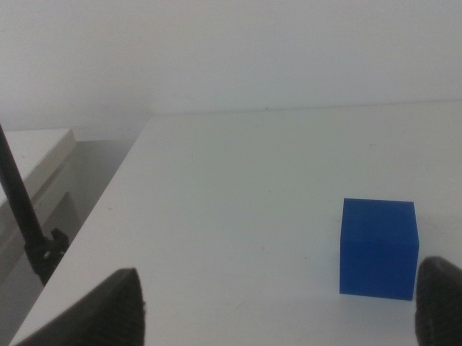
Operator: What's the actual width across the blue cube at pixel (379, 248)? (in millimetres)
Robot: Approximately 50 millimetres.
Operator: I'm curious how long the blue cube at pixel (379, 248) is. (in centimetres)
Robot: Somewhere around 7.0 centimetres.
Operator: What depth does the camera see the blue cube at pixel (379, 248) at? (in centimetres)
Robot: About 30.2 centimetres.
